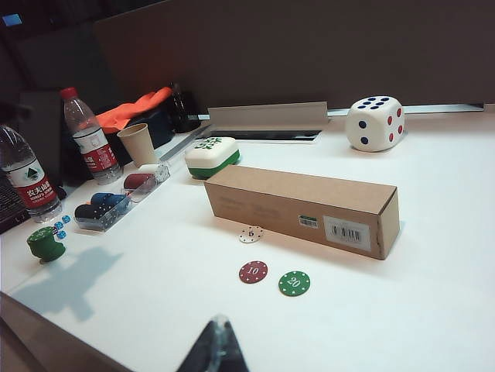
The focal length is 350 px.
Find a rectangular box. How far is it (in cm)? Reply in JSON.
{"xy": [305, 206], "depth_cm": 45.9}
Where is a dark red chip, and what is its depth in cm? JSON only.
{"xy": [253, 271], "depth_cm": 46.2}
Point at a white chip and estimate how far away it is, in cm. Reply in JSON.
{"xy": [251, 233], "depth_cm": 53.4}
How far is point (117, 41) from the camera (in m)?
1.100
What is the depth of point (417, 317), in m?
0.351
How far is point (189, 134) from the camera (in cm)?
102.3
